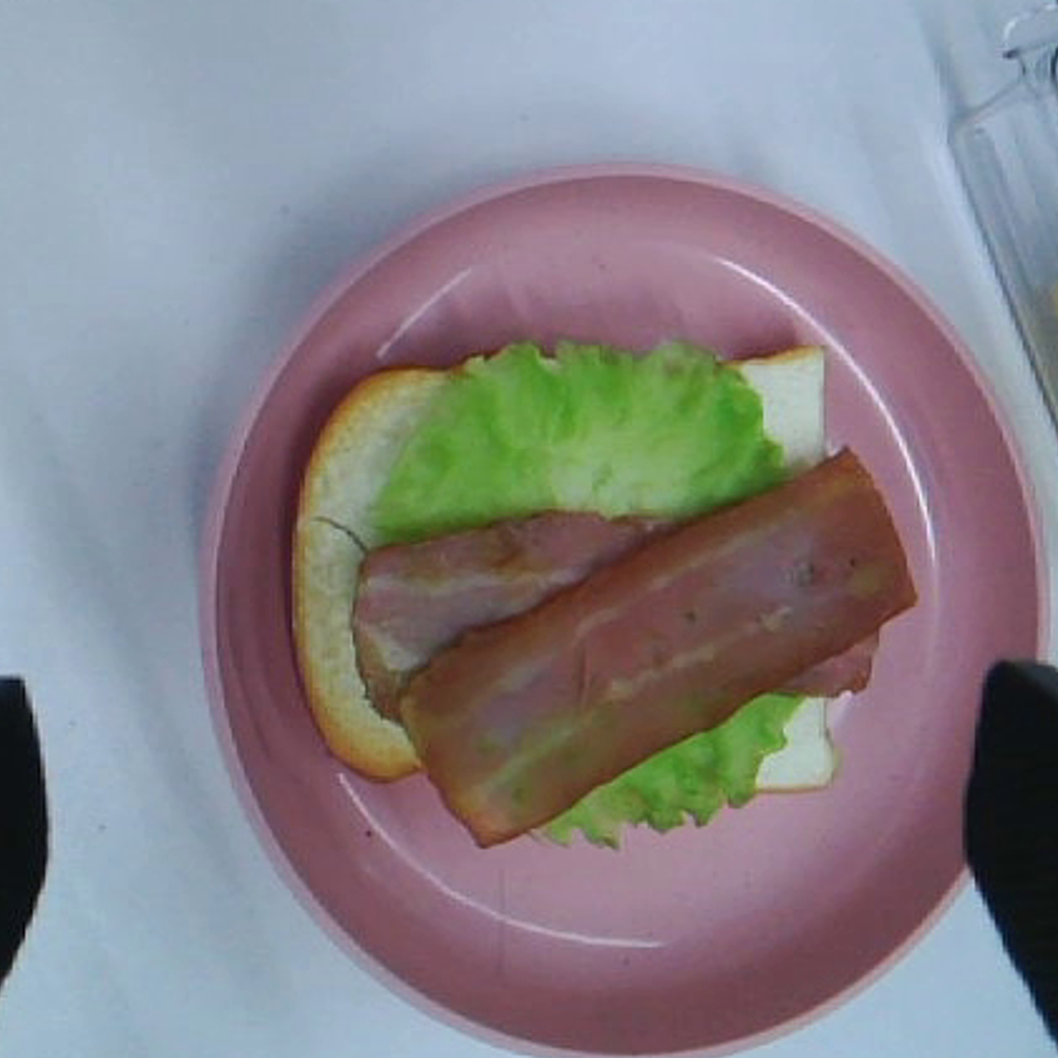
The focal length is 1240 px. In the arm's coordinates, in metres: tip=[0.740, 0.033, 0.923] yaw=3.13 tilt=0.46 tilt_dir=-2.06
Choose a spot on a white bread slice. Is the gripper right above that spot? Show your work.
White bread slice: at (338, 537)
Going straight down, the gripper lands at: (326, 599)
Offset right in the picture ≈ 0.003 m
Offset up in the picture ≈ 0.014 m
Picture right, in the arm's axes = (cos(yaw), sin(yaw)) = (cos(3.13), sin(3.13)) = (-1.000, 0.012)
Picture up, in the arm's axes = (-sin(yaw), cos(yaw)) = (-0.012, -1.000)
Move = offset right * picture right + offset up * picture up = 0.003 * (-1.000, 0.012) + 0.014 * (-0.012, -1.000) = (-0.003, -0.014) m
Goal = tip + move = (0.740, 0.033) + (-0.003, -0.014) = (0.737, 0.019) m
Distance to move = sqrt((-0.003)^2 + (-0.014)^2) = 0.014 m
Lined up (within 0.02 m)? 0.014 < 0.02, so yes
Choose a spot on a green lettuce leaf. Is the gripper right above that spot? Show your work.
Green lettuce leaf: at (563, 421)
Going straight down, the gripper lands at: (326, 599)
Offset right in the picture ≈ 0.054 m
Offset up in the picture ≈ 0.042 m
Picture right, in the arm's axes = (cos(yaw), sin(yaw)) = (cos(3.13), sin(3.13)) = (-1.000, 0.012)
Picture up, in the arm's axes = (-sin(yaw), cos(yaw)) = (-0.012, -1.000)
Move = offset right * picture right + offset up * picture up = 0.054 * (-1.000, 0.012) + 0.042 * (-0.012, -1.000) = (-0.055, -0.041) m
Goal = tip + move = (0.740, 0.033) + (-0.055, -0.041) = (0.685, -0.008) m
Distance to move = sqrt((-0.055)^2 + (-0.041)^2) = 0.069 m
Lined up (within 0.02 m)? 0.069 >= 0.02, so no
